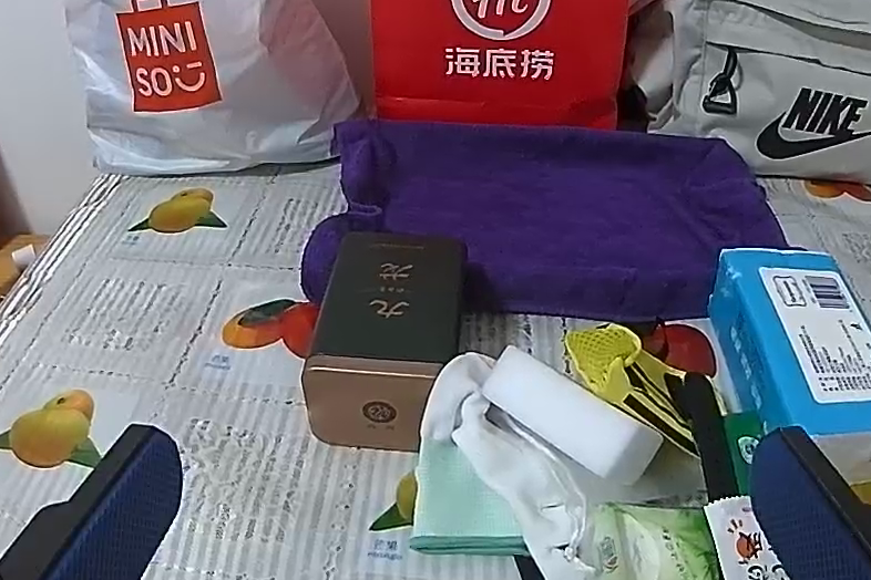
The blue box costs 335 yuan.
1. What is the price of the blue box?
The blue box costs 335 yuan.
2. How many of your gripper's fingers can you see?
Two fingers.
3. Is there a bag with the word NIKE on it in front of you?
Yes, a light-coloured bag at the back right says NIKE.
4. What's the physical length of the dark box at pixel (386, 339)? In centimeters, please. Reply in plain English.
Looks like 13.5 centimeters.
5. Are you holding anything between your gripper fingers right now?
No, nothing is gripped between my fingers.
